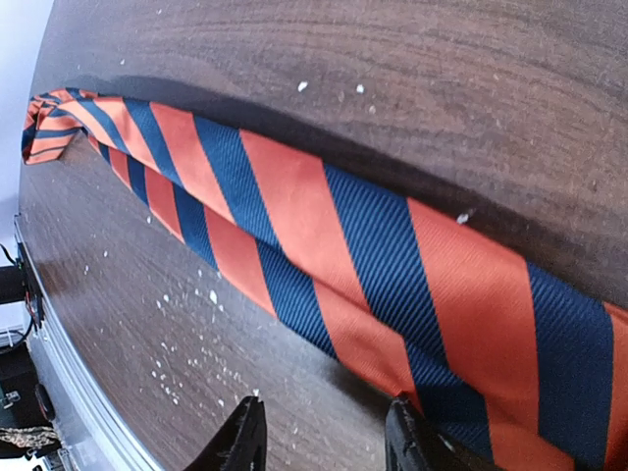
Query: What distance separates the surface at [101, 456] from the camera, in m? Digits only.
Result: 0.310
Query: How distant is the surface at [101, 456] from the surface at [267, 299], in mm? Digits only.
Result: 438
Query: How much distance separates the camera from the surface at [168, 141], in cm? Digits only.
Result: 12.4
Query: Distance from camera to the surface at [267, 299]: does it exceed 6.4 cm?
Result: yes
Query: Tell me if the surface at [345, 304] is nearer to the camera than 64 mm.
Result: no
